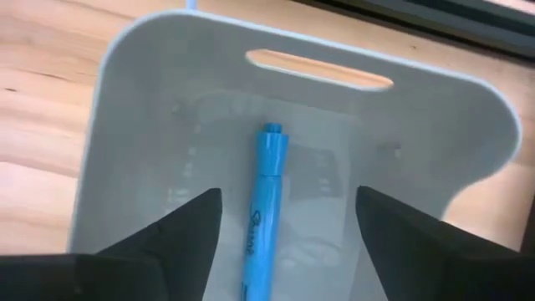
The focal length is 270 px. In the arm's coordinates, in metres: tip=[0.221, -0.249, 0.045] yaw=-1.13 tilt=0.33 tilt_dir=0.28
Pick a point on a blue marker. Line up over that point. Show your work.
Blue marker: pixel (267, 201)
Spot straight below the gripper: (280, 183)
Gap right in the image ≈ -0.007 m
Gap up in the image ≈ -0.009 m
Image right, in the arm's axes = (cos(yaw), sin(yaw)) = (cos(-1.13), sin(-1.13)) = (0.427, -0.904)
Image up, in the arm's axes = (-sin(yaw), cos(yaw)) = (0.904, 0.427)
Move = gap right * image right + gap up * image up = -0.007 * (0.427, -0.904) + (-0.009) * (0.904, 0.427) = (-0.011, 0.002) m
Target = tip + move = (0.221, -0.249) + (-0.011, 0.002) = (0.210, -0.247) m
Length of the move = sqrt((-0.011)^2 + 0.002^2) = 0.011 m
Lined up before the move (within 0.02 m)? 0.011 < 0.02, so yes
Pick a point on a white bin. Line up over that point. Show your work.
White bin: pixel (167, 50)
Spot straight below the gripper: (280, 183)
Gap right in the image ≈ -0.043 m
Gap up in the image ≈ 0.054 m
Image right, in the arm's axes = (cos(yaw), sin(yaw)) = (cos(-1.13), sin(-1.13)) = (0.427, -0.904)
Image up, in the arm's axes = (-sin(yaw), cos(yaw)) = (0.904, 0.427)
Move = gap right * image right + gap up * image up = -0.043 * (0.427, -0.904) + 0.054 * (0.904, 0.427) = (0.030, 0.062) m
Target = tip + move = (0.221, -0.249) + (0.030, 0.062) = (0.251, -0.187) m
Length of the move = sqrt(0.030^2 + 0.062^2) = 0.069 m
Lined up before the move (within 0.02 m)? 0.069 >= 0.02, so no
